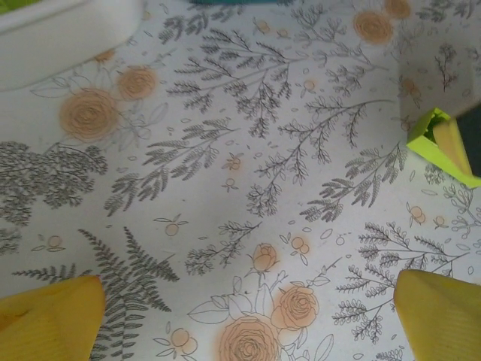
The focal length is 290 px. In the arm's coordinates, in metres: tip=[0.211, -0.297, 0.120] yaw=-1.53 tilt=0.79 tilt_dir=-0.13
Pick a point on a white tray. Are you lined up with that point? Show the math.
White tray: pixel (68, 37)
Going straight down, the gripper lands at: (222, 283)
Gap right in the image ≈ -0.104 m
Gap up in the image ≈ 0.150 m
Image right, in the arm's axes = (cos(yaw), sin(yaw)) = (cos(-1.53), sin(-1.53)) = (0.041, -0.999)
Image up, in the arm's axes = (-sin(yaw), cos(yaw)) = (0.999, 0.041)
Move = gap right × image right + gap up × image up = -0.104 × (0.041, -0.999) + 0.150 × (0.999, 0.041) = (0.146, 0.110) m
Target = tip + move = (0.211, -0.297) + (0.146, 0.110) = (0.357, -0.187) m
Distance to move = √(0.146² + 0.110²) = 0.183 m
Lined up (within 0.02 m)? 0.183 ≥ 0.02, so no
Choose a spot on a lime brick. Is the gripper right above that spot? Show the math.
Lime brick: pixel (431, 152)
Going straight down, the gripper lands at: (222, 283)
Gap right in the image ≈ 0.162 m
Gap up in the image ≈ 0.095 m
Image right, in the arm's axes = (cos(yaw), sin(yaw)) = (cos(-1.53), sin(-1.53)) = (0.041, -0.999)
Image up, in the arm's axes = (-sin(yaw), cos(yaw)) = (0.999, 0.041)
Move = gap right × image right + gap up × image up = 0.162 × (0.041, -0.999) + 0.095 × (0.999, 0.041) = (0.102, -0.158) m
Target = tip + move = (0.211, -0.297) + (0.102, -0.158) = (0.313, -0.455) m
Distance to move = √(0.102² + (-0.158)²) = 0.188 m
Lined up (within 0.02 m)? 0.188 ≥ 0.02, so no
